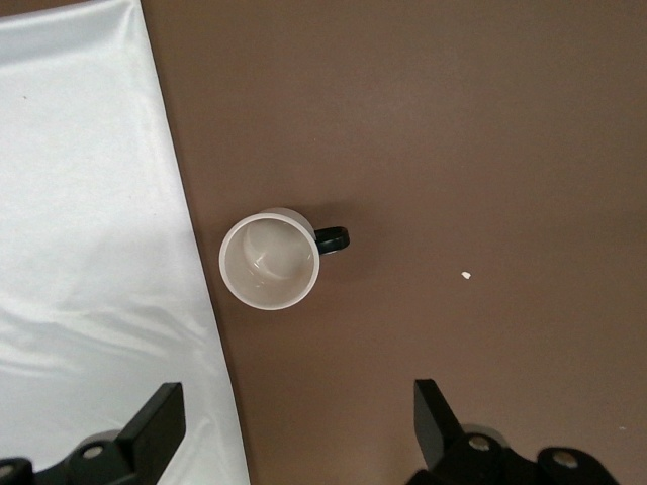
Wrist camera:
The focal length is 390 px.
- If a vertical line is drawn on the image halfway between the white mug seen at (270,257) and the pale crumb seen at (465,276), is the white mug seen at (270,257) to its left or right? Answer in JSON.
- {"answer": "left"}
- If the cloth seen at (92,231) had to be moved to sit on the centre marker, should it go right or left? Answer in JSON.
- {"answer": "right"}
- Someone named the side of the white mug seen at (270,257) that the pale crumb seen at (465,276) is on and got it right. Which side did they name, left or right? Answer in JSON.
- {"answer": "right"}
